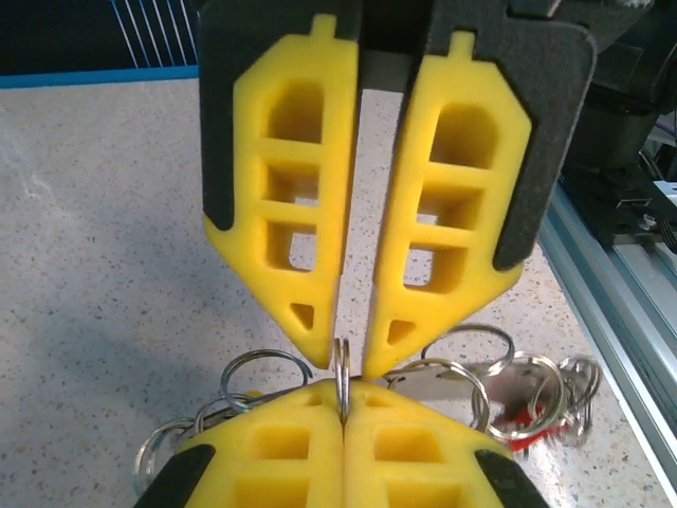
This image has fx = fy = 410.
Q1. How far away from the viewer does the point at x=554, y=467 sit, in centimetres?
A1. 20.5 cm

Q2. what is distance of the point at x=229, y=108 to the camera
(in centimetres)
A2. 6.9 cm

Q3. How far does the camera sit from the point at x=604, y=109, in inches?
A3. 12.5 in

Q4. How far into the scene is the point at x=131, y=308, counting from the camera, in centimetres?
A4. 28.6 cm

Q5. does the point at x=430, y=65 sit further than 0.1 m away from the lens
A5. No

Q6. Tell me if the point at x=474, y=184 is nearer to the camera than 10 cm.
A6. Yes

